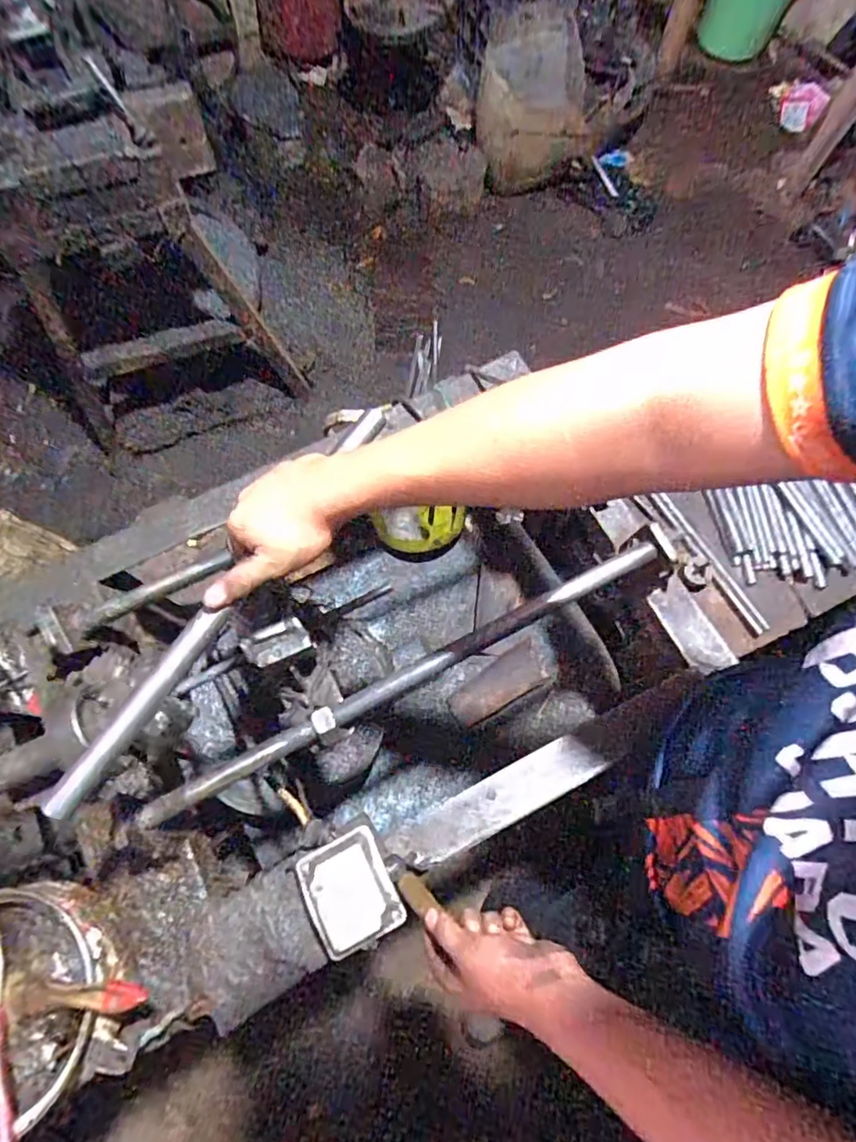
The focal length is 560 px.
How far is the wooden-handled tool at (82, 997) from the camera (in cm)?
44.7
